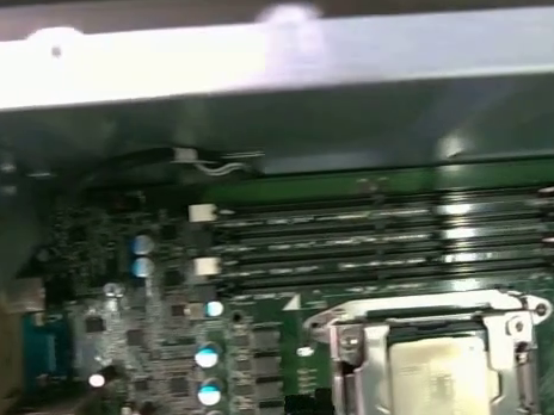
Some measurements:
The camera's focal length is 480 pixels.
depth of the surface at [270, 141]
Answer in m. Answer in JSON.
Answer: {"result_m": 0.143}
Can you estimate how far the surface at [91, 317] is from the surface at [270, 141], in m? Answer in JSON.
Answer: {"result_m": 0.110}
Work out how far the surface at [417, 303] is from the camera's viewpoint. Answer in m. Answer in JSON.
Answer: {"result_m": 0.192}
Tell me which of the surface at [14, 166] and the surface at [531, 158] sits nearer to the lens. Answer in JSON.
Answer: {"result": "surface at [14, 166]"}
